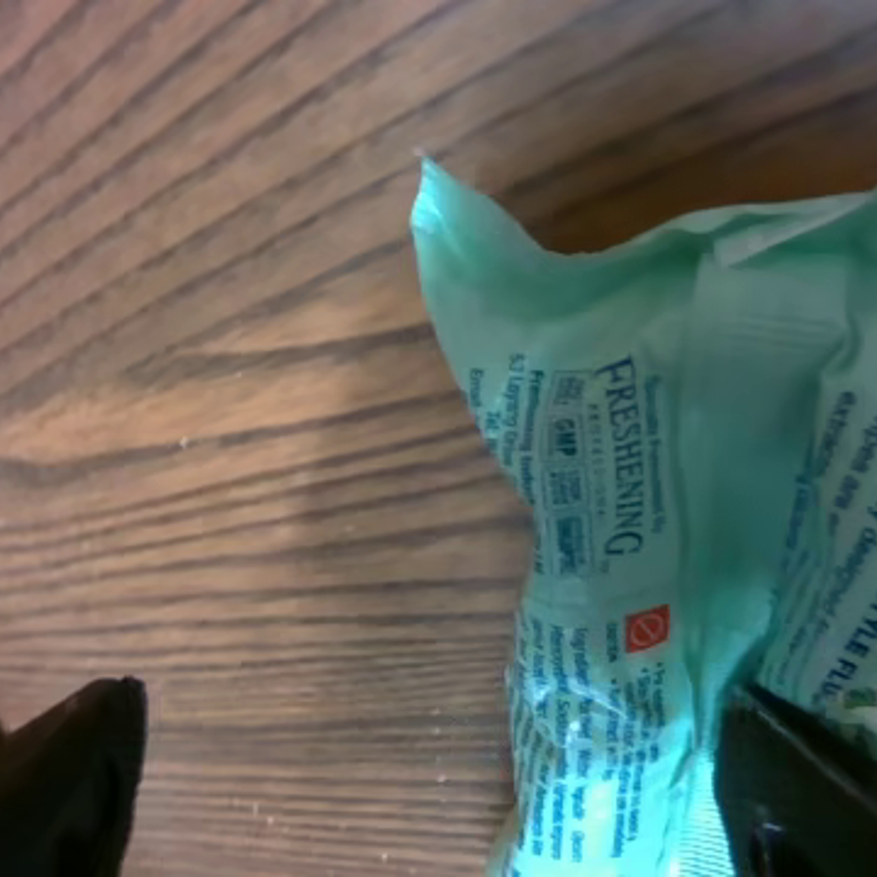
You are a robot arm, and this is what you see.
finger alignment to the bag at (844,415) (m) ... right by 0.040, then up by 0.041
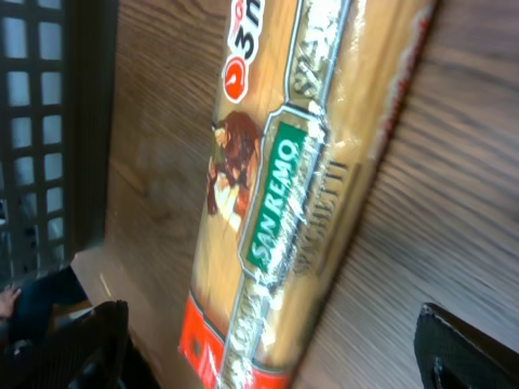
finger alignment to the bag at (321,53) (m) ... right by 0.018, then up by 0.065
